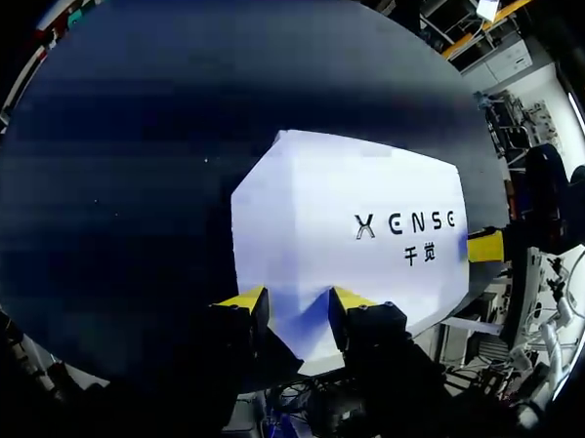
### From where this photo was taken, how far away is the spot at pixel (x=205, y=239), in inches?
5.1 in.

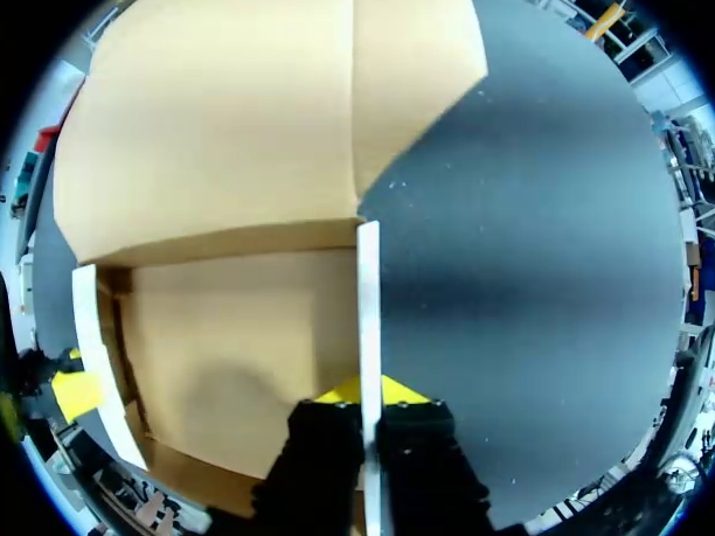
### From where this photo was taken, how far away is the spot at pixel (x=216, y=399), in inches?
4.2 in.

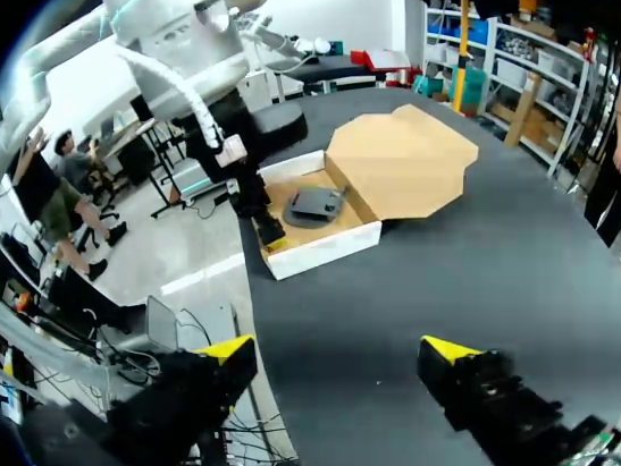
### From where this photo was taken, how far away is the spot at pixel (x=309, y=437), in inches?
6.7 in.

